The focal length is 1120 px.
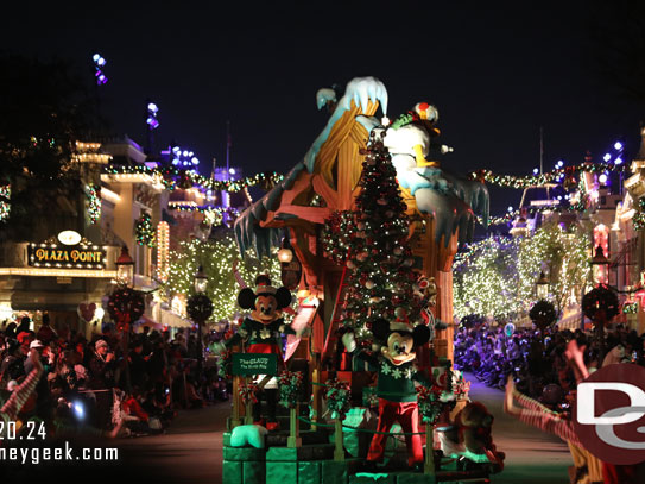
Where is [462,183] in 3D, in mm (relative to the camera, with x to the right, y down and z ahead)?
(2492, -1035, 19918)

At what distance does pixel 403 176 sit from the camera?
1879 centimetres

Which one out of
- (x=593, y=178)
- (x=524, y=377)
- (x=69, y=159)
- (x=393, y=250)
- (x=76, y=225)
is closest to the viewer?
(x=393, y=250)

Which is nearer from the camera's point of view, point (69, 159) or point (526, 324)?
point (69, 159)

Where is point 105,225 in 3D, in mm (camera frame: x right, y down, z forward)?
(-9767, -747, 50359)

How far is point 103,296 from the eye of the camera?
45045mm

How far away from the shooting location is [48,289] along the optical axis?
42.9 m

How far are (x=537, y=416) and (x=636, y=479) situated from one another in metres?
0.93

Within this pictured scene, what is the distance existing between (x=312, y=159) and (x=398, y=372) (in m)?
7.28

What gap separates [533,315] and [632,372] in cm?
2104

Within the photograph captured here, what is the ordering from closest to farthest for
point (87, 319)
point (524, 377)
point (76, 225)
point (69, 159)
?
point (69, 159) < point (524, 377) < point (87, 319) < point (76, 225)

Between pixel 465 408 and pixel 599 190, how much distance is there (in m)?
53.6

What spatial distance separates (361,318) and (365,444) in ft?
9.63

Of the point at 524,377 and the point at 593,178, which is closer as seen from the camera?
the point at 524,377

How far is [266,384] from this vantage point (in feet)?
50.6

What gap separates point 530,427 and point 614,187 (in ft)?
154

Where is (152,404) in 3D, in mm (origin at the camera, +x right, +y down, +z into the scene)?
(-3262, 3125, 21521)

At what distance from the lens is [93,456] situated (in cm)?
1576

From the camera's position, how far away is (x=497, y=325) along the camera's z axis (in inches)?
2686

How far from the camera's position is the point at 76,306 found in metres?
43.5

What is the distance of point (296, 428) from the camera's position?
12954 millimetres

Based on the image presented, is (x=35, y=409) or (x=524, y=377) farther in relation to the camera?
(x=524, y=377)

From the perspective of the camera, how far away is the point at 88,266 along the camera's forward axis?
43202 mm
